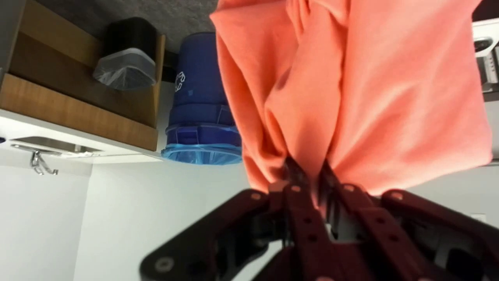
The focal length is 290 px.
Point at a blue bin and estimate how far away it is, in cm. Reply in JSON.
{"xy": [202, 97], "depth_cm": 195.0}
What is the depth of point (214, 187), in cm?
222.8
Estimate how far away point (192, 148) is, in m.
1.865
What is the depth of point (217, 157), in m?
2.250
